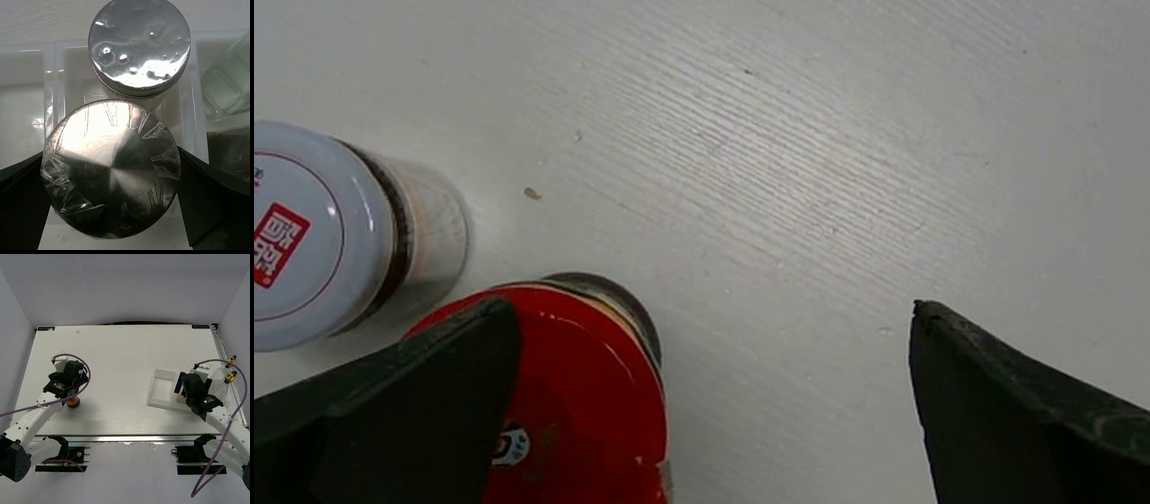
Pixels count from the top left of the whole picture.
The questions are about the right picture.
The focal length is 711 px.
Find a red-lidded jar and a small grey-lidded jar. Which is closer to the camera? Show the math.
Red-lidded jar: pixel (561, 435), depth ~ 15.2 cm
Small grey-lidded jar: pixel (272, 234), depth ~ 18.2 cm
Compare the depths: 15.2 < 18.2
Closer to the camera: red-lidded jar
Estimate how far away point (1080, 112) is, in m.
0.313
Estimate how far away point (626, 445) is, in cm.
15.3
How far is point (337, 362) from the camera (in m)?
0.273
